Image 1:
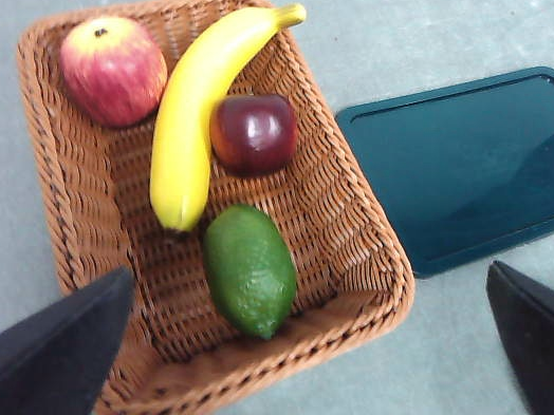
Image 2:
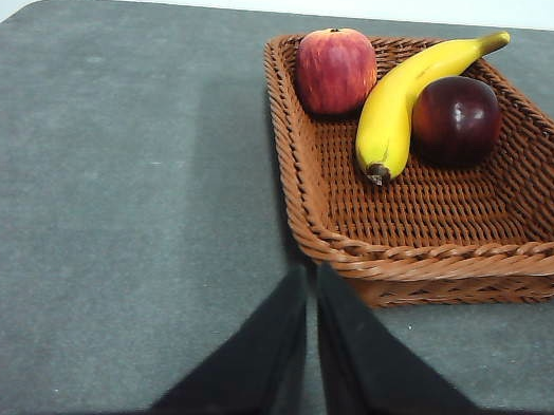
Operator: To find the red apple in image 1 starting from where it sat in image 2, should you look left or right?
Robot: left
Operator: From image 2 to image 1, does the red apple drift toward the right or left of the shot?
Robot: left
